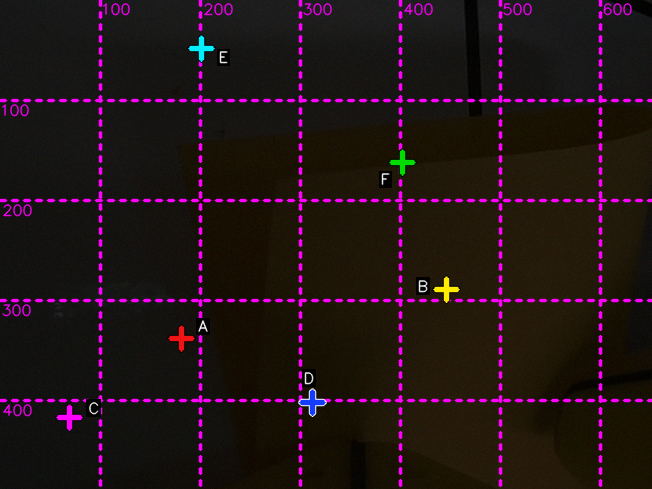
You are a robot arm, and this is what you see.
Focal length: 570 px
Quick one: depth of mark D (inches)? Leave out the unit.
3.4
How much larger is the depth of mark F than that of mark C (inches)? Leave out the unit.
1.0
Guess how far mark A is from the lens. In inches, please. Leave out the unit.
3.2
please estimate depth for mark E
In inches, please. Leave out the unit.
3.2
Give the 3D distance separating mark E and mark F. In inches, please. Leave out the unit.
1.5
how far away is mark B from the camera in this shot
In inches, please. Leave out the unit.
3.6
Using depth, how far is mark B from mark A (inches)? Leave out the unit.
1.6
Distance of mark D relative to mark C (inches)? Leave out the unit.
1.3
